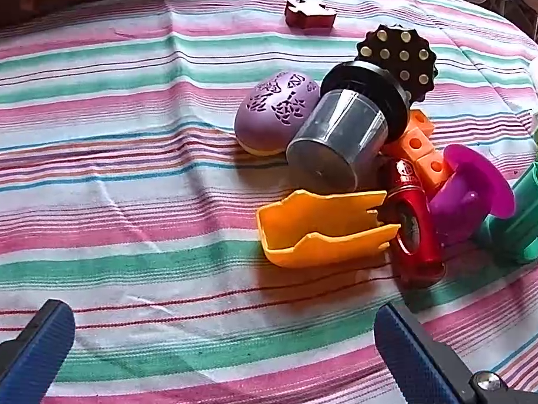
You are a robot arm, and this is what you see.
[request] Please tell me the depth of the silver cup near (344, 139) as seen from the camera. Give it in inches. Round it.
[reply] 7 in from the camera.
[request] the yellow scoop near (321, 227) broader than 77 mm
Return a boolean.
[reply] False
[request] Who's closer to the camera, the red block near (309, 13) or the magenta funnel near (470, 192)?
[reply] Looks like the magenta funnel.
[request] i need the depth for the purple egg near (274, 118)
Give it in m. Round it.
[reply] Somewhere near 0.19 m.
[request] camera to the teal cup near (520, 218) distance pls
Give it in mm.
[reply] About 155 mm.
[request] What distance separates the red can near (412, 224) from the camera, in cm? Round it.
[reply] 16 cm or so.
